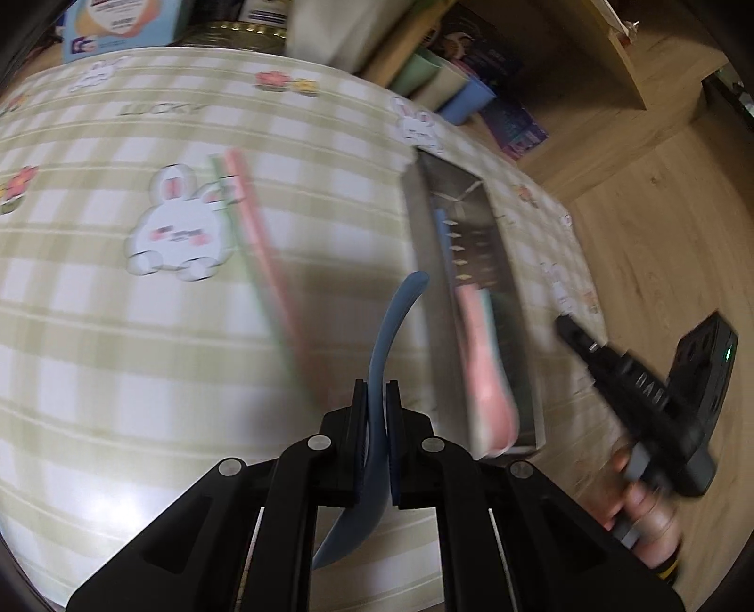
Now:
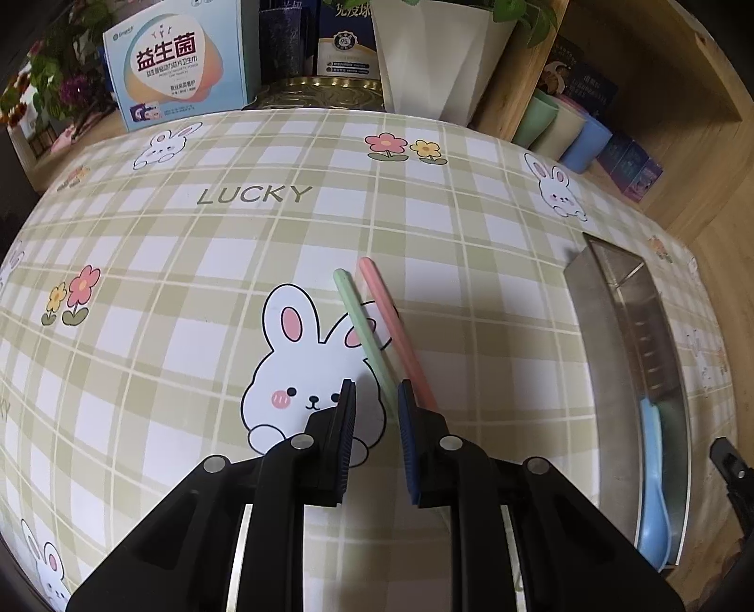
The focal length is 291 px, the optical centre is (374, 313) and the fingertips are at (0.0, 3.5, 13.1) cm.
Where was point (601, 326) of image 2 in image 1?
[422, 210]
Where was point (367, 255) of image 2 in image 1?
[236, 148]
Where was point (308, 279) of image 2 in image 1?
[190, 162]
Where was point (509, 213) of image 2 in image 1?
[360, 134]
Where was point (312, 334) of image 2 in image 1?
[187, 194]
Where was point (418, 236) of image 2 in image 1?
[277, 140]
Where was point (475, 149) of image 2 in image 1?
[348, 89]
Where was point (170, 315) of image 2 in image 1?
[88, 188]
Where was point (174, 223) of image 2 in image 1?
[99, 129]
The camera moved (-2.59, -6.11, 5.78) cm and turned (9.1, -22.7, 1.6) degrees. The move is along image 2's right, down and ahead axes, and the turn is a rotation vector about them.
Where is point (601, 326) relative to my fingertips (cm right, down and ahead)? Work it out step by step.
Match in image 1: (422, 210)
Lens distortion: too large to triangulate
Depth by eye ~ 15.0 cm
Right of the camera ~ 15.1 cm
Down from the camera ~ 0.9 cm
From the fingertips = (right, down, depth) - fingertips = (15.1, 0.9, 15.0) - (0.0, 3.5, 13.1) = (15.1, -2.6, 1.9) cm
Would the fingertips close on that exact spot? no
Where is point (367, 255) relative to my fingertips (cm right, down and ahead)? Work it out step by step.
Match in image 1: (236, 148)
Lens distortion: too large to triangulate
Depth by eye ~ 17.8 cm
Right of the camera = (x - centre x) * depth / focal length = (367 - 374) * 17.8 / 291 = -0.4 cm
Down from the camera = (y - centre y) * depth / focal length = (255 - 313) * 17.8 / 291 = -3.5 cm
From the fingertips = (right, down, depth) - fingertips = (-0.4, -3.5, 17.8) - (0.0, 3.5, 13.1) = (-0.4, -7.0, 4.7) cm
Would the fingertips close on that exact spot? no
